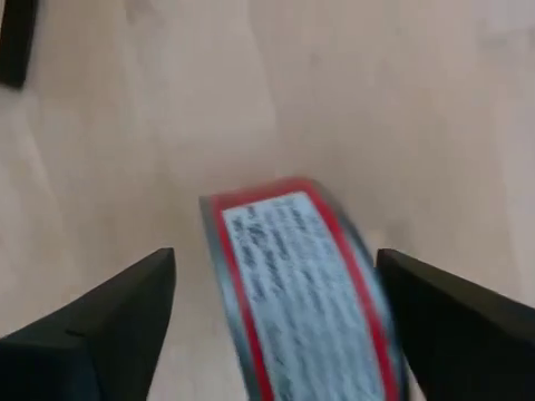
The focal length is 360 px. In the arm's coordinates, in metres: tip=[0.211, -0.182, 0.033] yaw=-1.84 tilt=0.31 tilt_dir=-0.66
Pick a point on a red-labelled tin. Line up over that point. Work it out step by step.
Red-labelled tin: pixel (304, 286)
Where the gripper would land: (277, 263)
Gap right in the picture ≈ -0.001 m
Gap up in the picture ≈ 0.003 m
Picture right, in the arm's axes = (cos(yaw), sin(yaw)) = (cos(-1.84), sin(-1.84)) = (-0.266, -0.964)
Picture up, in the arm's axes = (-sin(yaw), cos(yaw)) = (0.964, -0.266)
Move = gap right × picture right + gap up × picture up = -0.001 × (-0.266, -0.964) + 0.003 × (0.964, -0.266) = (0.003, 0.000) m
Goal = tip + move = (0.211, -0.182) + (0.003, 0.000) = (0.214, -0.182) m
Distance to move = √(0.003² + 0.000²) = 0.003 m
Already lined up (within 0.02 m)? 0.003 < 0.02, so yes
